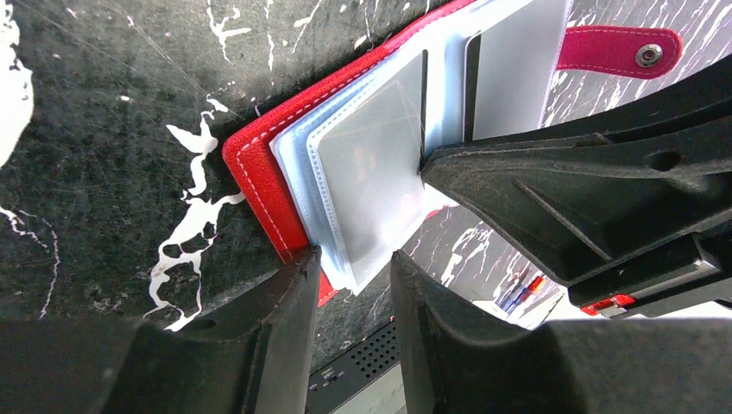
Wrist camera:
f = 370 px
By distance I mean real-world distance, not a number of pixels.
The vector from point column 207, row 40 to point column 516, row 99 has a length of 13.0 centimetres.
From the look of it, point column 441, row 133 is 15.3 centimetres from the camera.
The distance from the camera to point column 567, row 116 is 24.9 centimetres.
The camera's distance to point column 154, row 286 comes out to 11.4 centimetres.
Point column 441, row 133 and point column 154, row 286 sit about 11.8 centimetres from each other.
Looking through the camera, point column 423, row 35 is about 11.8 centimetres away.
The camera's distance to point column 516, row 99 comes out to 16.3 centimetres.
